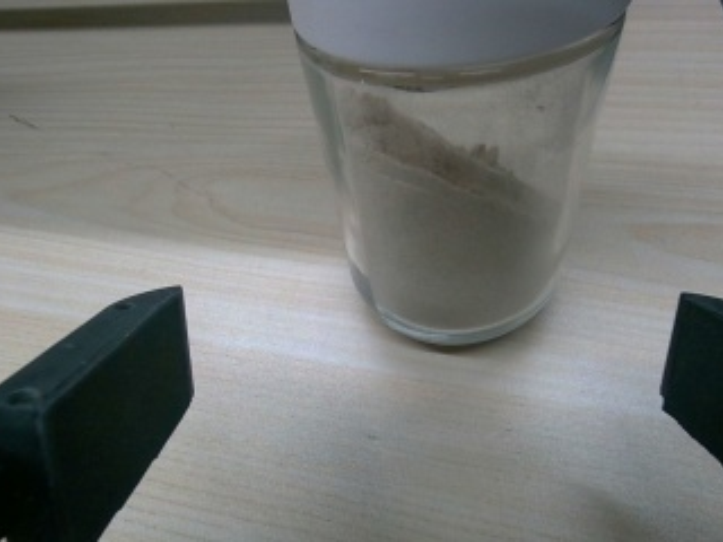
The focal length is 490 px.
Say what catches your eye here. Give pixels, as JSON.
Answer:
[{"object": "white-lidded jar", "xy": [455, 204]}]

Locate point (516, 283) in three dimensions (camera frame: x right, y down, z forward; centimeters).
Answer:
(3.5, 0.3, 11.1)

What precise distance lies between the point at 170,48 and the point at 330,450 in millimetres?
250

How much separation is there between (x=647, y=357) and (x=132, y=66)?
277mm

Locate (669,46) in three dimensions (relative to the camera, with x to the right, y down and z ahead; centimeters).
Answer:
(13.3, -9.7, 20.5)

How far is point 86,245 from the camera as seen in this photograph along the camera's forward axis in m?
0.177

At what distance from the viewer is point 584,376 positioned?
4.65 inches

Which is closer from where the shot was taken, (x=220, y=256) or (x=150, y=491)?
(x=150, y=491)

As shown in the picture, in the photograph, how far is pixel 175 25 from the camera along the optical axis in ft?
0.965

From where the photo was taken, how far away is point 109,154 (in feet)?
0.698

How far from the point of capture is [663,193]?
0.499ft

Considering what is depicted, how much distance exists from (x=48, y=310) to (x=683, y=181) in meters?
0.208

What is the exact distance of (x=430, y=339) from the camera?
0.409 ft

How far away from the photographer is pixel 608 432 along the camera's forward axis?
0.109m

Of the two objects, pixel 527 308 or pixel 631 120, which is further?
pixel 631 120

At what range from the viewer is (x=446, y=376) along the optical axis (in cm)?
12.4

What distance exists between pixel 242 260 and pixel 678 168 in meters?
0.146

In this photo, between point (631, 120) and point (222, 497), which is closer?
point (222, 497)
